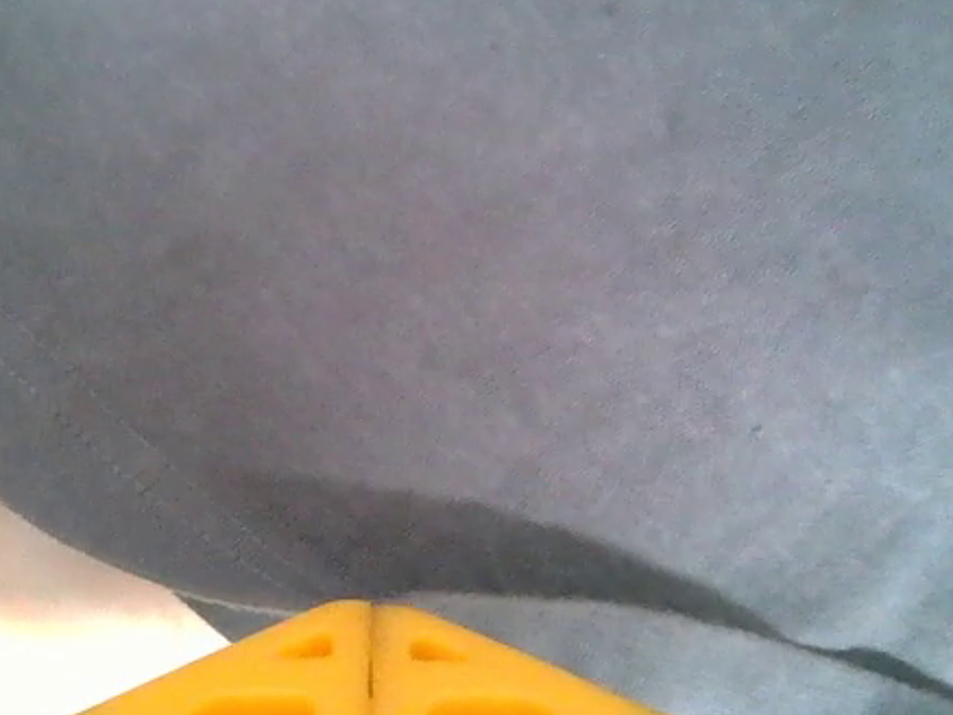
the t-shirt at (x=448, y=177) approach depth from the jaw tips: 2.3 inches
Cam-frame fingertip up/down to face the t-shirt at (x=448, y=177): Up
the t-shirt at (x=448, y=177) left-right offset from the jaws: 0.4 inches right
